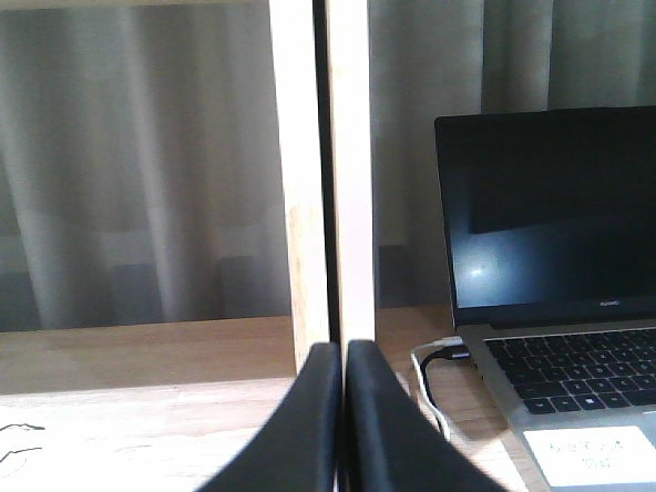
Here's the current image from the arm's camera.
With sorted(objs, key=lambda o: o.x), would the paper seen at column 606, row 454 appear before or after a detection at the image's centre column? After.
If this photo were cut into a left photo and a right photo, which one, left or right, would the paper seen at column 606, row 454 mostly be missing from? Left.
